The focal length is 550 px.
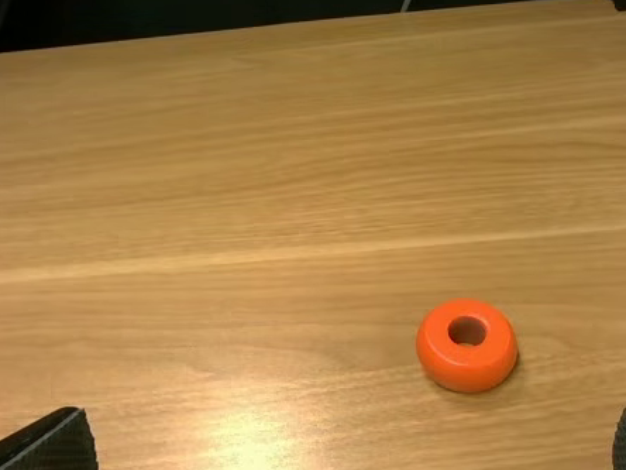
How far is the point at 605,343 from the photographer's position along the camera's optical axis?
0.241 metres

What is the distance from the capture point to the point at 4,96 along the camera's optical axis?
0.529 m

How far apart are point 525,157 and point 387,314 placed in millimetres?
160

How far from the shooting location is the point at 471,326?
240mm

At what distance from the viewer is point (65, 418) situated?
0.078 metres

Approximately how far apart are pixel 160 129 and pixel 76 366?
225mm

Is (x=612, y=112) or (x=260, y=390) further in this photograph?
(x=612, y=112)

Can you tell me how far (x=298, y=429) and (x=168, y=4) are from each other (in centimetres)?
55.3

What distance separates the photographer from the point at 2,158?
1.449 ft

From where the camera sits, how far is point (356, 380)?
246mm

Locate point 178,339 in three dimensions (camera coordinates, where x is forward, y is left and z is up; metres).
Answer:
(0.279, 0.067, -0.052)

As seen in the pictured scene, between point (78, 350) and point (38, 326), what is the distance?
1.29 inches

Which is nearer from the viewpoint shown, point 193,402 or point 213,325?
point 193,402

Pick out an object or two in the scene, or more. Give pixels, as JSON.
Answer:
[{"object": "smaller orange-red ring", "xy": [465, 367]}]

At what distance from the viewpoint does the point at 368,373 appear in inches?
9.77

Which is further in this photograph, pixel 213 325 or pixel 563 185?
pixel 563 185

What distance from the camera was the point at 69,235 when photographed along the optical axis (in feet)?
1.169

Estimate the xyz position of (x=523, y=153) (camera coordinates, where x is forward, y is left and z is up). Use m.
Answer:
(0.360, -0.140, 0.054)
